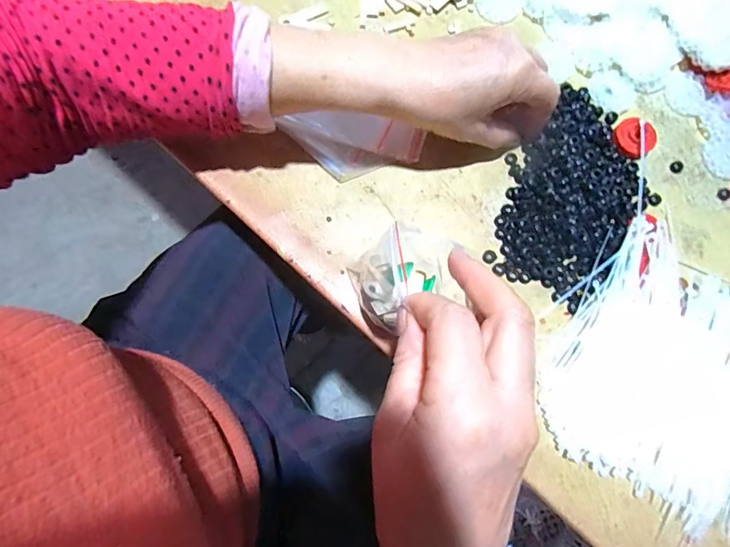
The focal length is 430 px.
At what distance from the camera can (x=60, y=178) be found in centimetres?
104.9

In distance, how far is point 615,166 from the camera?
1.109ft

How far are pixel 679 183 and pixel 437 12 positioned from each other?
252mm

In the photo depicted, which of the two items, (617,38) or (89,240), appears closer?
(617,38)

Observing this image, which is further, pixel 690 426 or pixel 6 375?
pixel 690 426

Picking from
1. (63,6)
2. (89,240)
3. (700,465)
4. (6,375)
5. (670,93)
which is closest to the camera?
(6,375)

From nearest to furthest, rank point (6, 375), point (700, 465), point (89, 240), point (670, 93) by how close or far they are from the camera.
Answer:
point (6, 375)
point (700, 465)
point (670, 93)
point (89, 240)

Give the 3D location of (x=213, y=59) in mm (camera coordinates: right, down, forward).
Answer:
(-91, -128, 255)

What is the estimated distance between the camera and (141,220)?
105.6 centimetres

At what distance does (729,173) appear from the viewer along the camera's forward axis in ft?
1.149

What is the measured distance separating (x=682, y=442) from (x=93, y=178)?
4.077 ft

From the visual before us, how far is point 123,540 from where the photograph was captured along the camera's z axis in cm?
21.2

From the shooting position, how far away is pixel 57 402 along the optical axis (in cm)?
22.0

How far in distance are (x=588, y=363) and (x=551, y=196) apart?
126 millimetres

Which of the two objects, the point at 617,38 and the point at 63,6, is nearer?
the point at 63,6

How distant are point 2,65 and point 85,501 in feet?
0.748

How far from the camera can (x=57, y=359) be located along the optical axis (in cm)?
23.6

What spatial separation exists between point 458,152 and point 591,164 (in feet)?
0.338

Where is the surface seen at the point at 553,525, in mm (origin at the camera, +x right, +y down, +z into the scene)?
(412, 553, 933)

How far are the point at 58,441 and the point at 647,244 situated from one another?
0.393 m

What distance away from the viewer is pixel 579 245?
1.051ft

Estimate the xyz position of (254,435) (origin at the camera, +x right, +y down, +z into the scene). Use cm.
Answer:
(-10.3, 14.9, 39.4)

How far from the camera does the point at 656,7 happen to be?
367mm
